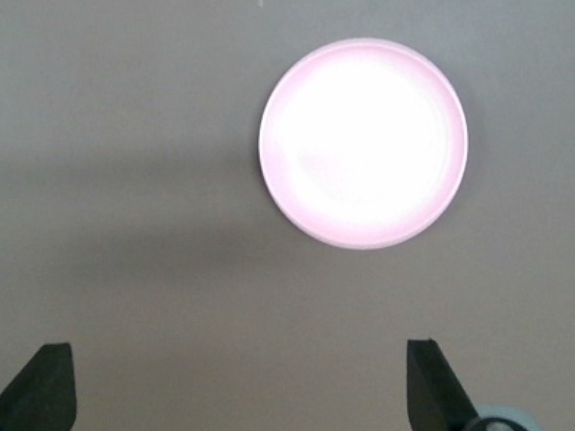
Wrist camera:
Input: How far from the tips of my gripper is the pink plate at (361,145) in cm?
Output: It measures 40.1cm.
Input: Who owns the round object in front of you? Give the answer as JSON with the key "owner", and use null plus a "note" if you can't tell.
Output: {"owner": null, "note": "I can't tell who owns it from the photo."}
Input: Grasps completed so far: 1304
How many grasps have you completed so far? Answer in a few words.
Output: 1304 grasps
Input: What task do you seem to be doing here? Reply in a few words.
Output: Possibly reaching for a round object
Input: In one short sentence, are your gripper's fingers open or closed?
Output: My gripper's fingers are open, with a wide gap between them.
